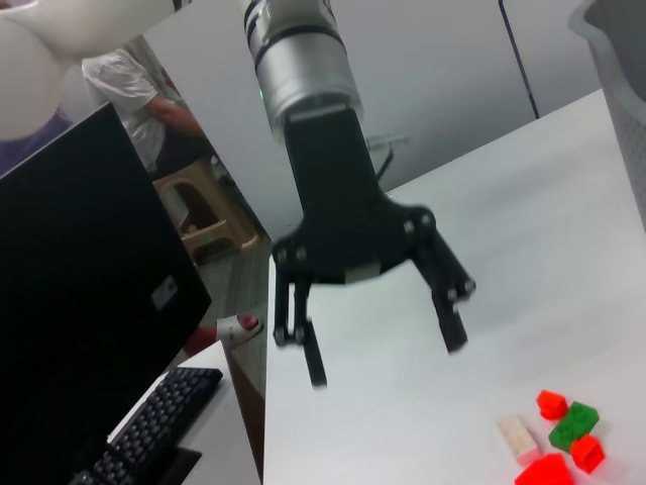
- pixel (x=262, y=275) depth value (inches): 92
- pixel (x=214, y=175) to pixel (x=33, y=291) depth separation (inches): 73
- pixel (x=254, y=440) range from camera (inches): 34
- estimated 3D distance, pixel (x=254, y=440) to pixel (x=262, y=275) (inches): 59
- distance camera to pixel (x=123, y=385) (inches): 33
- Distance (pixel (x=133, y=386), pixel (x=214, y=175)) (inches): 71
